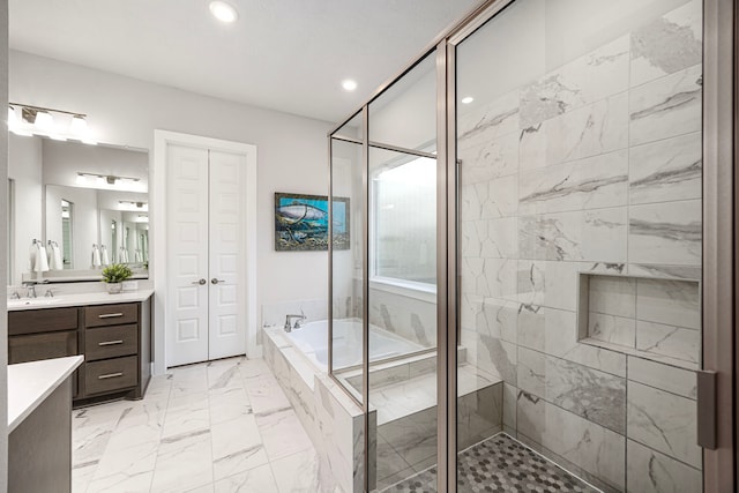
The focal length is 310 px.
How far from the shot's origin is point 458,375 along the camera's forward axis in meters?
1.19

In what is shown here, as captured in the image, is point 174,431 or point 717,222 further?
point 174,431

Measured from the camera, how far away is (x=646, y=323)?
0.97m

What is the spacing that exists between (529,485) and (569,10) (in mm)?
1903

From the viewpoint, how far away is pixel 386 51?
2.45 meters

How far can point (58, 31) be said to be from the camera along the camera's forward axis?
7.29 ft

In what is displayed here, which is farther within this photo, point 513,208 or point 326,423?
point 326,423

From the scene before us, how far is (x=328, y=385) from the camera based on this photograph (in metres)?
1.80

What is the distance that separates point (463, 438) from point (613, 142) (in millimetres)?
1219

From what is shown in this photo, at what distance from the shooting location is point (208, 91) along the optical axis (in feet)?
10.0

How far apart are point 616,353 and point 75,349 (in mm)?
3268

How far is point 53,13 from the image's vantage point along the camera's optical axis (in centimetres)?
204

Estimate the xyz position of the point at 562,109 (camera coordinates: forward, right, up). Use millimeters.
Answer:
(1251, 793, 563)

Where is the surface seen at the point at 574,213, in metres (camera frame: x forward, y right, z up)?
(1.19, 0.80, 0.13)

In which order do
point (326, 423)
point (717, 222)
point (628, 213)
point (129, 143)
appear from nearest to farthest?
point (717, 222) < point (628, 213) < point (326, 423) < point (129, 143)

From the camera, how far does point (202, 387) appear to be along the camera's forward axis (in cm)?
271

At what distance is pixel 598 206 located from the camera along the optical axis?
111cm

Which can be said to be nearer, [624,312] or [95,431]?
[624,312]

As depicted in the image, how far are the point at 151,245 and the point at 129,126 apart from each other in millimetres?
1120

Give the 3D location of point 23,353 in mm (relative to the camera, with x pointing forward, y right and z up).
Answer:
(2109, -2391, -742)

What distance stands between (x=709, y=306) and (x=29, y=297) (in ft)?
12.9

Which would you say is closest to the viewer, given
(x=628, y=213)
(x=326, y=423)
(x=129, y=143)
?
(x=628, y=213)

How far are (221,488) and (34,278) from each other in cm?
244
